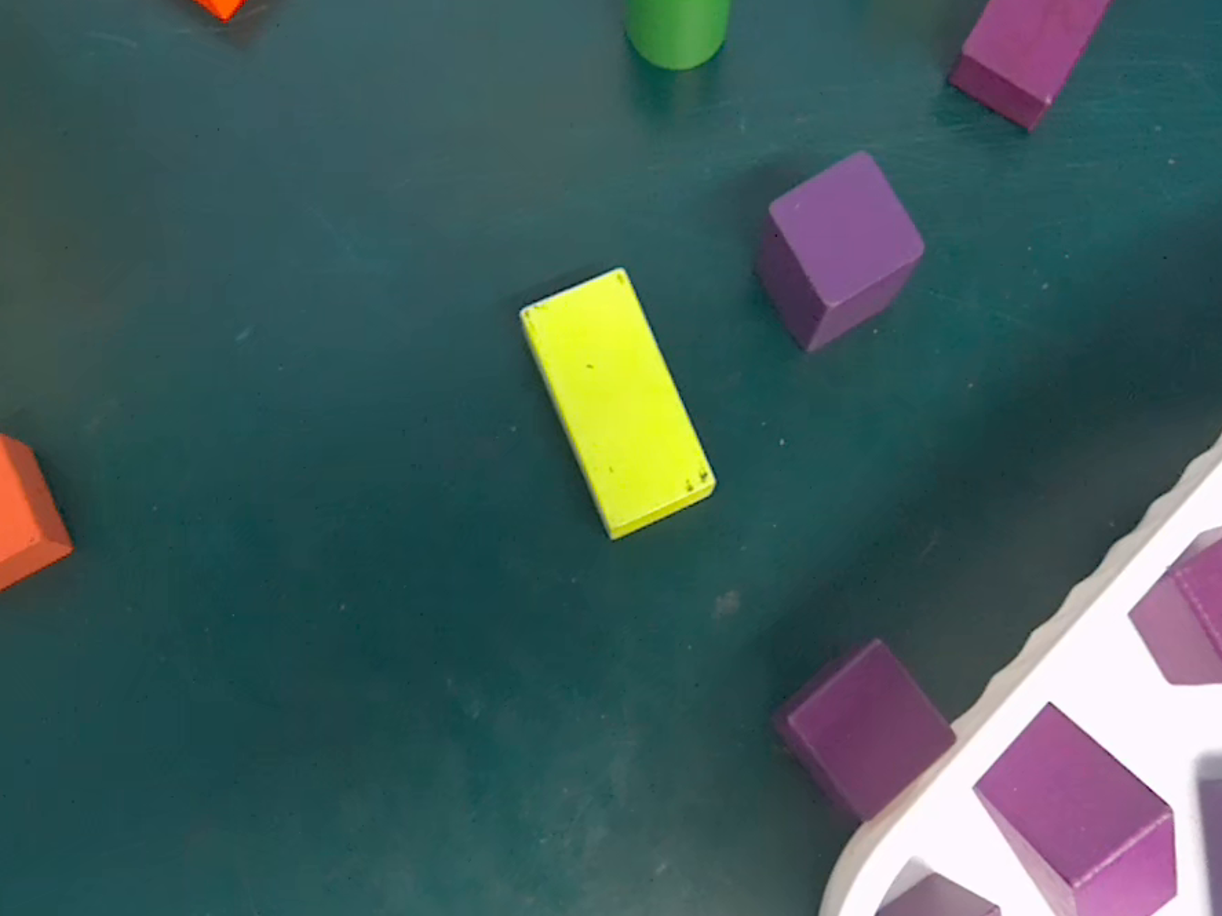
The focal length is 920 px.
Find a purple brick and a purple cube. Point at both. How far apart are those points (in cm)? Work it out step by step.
Purple brick: at (1047, 7), depth ≈ 25.5 cm
Purple cube: at (1083, 823), depth ≈ 21.6 cm
Offset across the image ≈ 19.9 cm
Depth offset = 25.5 - 21.6 = 3.9 cm
Total distance = sqrt(offset across the image^2 + depth offset^2) = sqrt(19.9^2 + 3.9^2) = 20.3 cm
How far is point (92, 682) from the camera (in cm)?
23.8
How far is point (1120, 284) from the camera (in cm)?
26.1
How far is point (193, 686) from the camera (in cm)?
23.9
